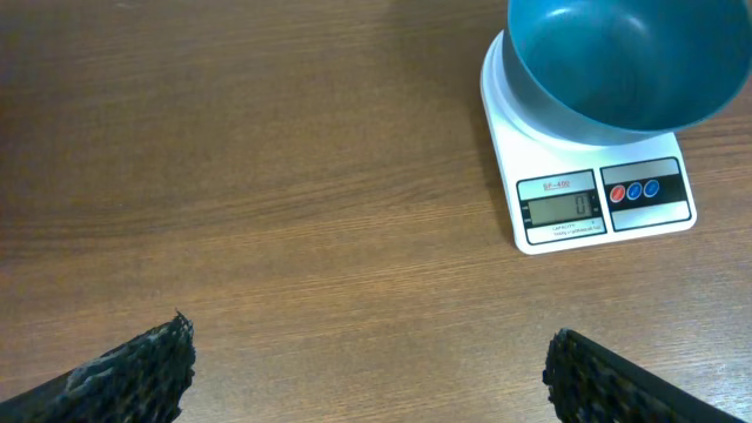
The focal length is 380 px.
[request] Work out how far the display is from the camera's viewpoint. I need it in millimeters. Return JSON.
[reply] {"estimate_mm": 318}
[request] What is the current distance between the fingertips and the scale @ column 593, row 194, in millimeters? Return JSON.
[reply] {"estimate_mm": 294}
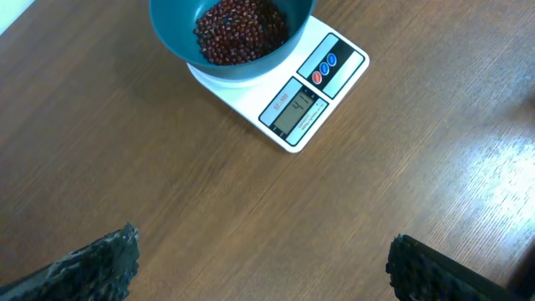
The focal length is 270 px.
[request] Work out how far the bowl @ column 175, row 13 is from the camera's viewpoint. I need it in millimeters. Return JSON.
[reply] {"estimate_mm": 304}
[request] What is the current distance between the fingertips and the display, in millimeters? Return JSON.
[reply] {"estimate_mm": 247}
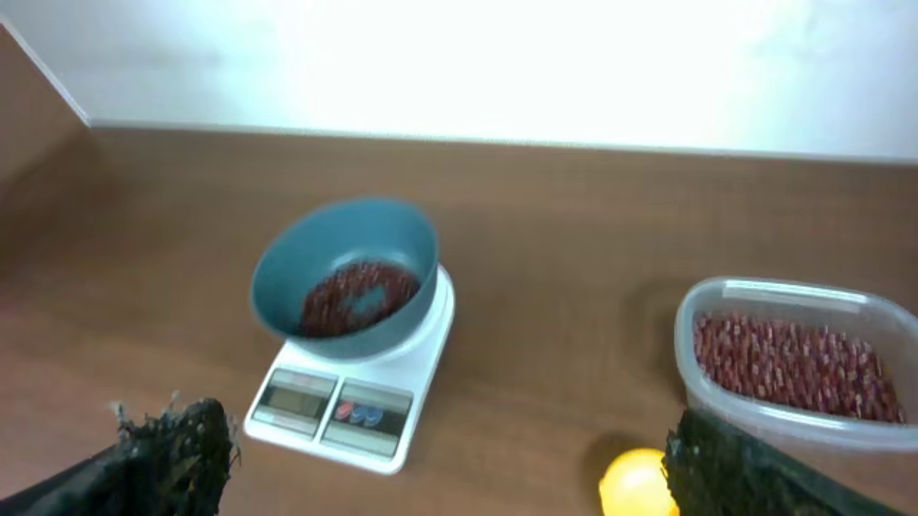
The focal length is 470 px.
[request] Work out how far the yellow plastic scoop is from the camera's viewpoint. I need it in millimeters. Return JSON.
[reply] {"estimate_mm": 321}
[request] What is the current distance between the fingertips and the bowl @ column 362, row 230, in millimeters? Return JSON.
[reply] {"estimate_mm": 403}
